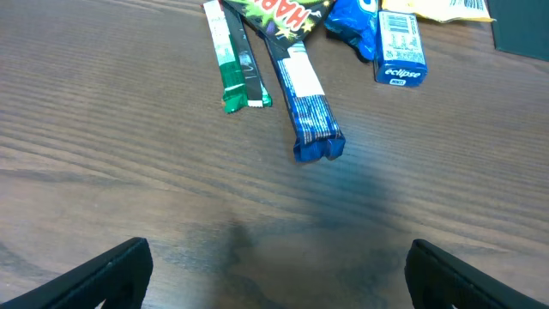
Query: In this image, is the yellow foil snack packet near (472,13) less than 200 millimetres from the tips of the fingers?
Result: no
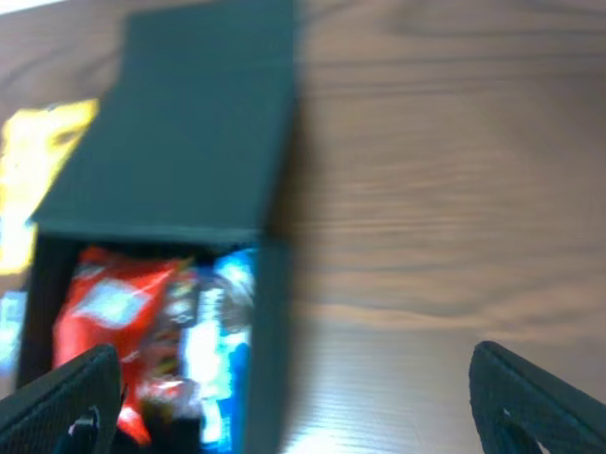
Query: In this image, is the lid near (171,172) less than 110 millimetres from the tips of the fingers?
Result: no
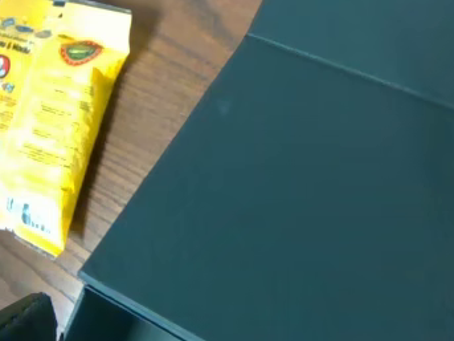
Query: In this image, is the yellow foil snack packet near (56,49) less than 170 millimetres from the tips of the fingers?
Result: no
